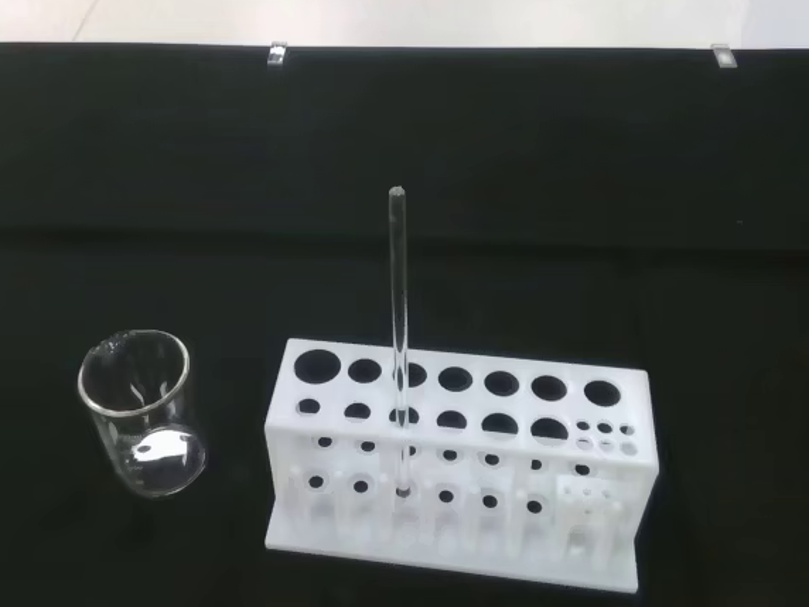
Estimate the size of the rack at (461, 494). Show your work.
Actual span ≈ 22.7 cm
Edge pixels: (265, 433), (654, 482)
Span in pixels = sqrt((654 - 265)^2 + (482 - 433)^2) = 392 px
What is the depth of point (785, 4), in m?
1.435
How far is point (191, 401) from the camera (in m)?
0.557
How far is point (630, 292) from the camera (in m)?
0.709
